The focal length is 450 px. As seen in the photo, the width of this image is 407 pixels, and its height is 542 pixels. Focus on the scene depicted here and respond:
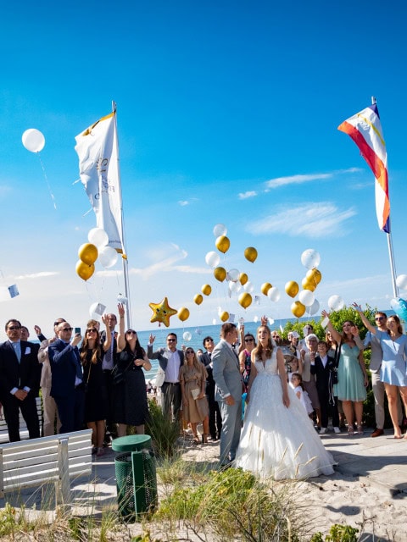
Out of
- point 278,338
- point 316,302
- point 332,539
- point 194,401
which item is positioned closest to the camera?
point 332,539

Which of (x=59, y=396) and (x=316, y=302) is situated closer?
(x=59, y=396)

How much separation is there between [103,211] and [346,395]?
6.27m

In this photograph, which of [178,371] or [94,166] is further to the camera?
[94,166]

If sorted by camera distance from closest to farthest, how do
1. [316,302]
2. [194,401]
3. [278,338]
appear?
[194,401] → [278,338] → [316,302]

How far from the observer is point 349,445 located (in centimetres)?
669

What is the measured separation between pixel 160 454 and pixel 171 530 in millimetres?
2403

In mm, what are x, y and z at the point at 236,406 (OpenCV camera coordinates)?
(439, 1818, 6062)

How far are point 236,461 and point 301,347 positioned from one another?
3.35 metres

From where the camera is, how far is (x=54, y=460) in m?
4.43

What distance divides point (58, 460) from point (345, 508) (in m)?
2.84

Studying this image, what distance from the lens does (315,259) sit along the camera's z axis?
11.9 m

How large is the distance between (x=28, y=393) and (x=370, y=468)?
480 centimetres

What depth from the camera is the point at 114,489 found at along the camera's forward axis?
536cm

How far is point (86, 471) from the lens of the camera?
449 centimetres

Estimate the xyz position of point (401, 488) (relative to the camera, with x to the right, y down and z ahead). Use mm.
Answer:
(2094, 2300, 4770)

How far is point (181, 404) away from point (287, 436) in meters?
3.04

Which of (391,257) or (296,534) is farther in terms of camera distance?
(391,257)

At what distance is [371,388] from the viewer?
8180 millimetres

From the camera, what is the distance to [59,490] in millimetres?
4375

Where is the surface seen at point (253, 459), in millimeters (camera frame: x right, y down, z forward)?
(608, 2273, 5434)

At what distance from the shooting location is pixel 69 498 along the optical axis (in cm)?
436

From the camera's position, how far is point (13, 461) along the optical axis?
14.0ft
